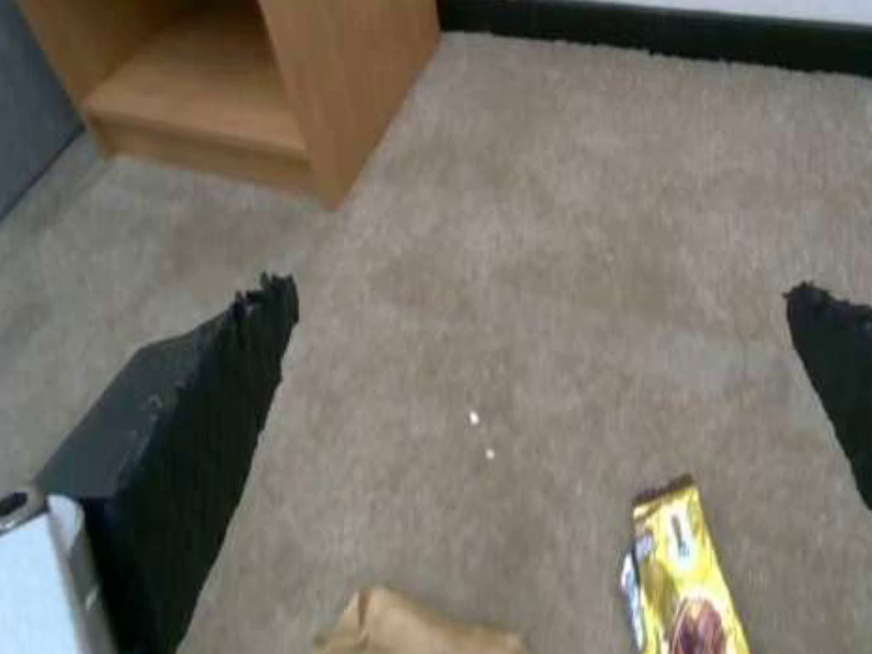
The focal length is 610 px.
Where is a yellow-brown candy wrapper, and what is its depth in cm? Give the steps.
Pixel: (688, 600)
Endpoints: (629, 618), (727, 585)
Apparent size = sqrt((727 - 629)^2 + (618 - 585)^2) = 103 px
Real size: about 7.2 cm
Distance = focal length * real size / apparent size = 610 * 7.2 / 103 = 42.6 cm
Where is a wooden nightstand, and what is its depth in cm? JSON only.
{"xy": [269, 14], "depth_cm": 60.3}
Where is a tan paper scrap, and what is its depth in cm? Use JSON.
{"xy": [419, 643], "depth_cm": 43.3}
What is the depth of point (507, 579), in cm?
47.4
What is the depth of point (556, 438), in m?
0.532
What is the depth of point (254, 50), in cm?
84.0
